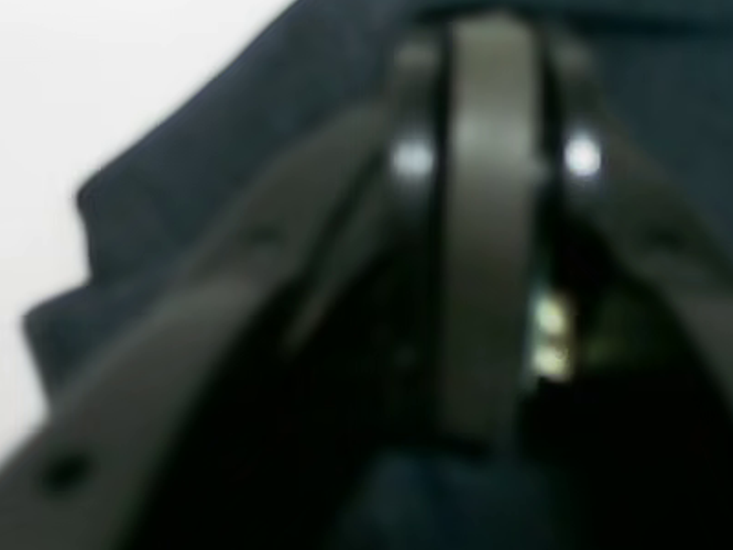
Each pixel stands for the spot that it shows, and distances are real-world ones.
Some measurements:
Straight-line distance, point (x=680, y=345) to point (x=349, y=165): 0.036 meters.
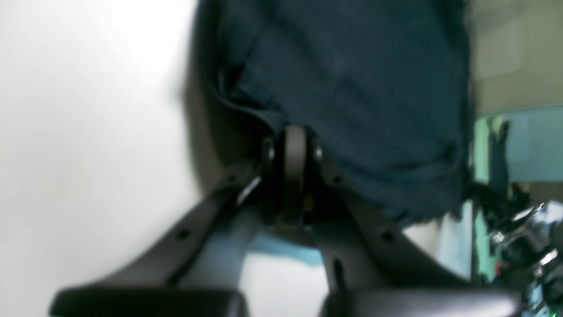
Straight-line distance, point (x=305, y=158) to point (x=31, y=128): 0.099 meters.
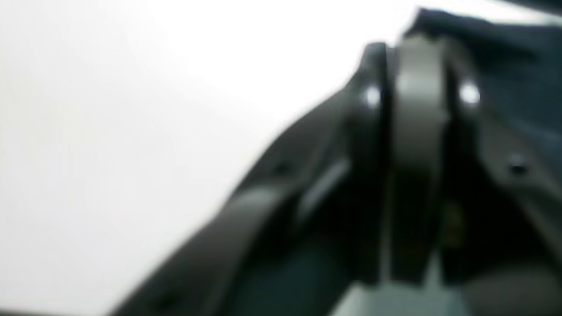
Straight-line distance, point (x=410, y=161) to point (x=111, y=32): 0.114 meters.
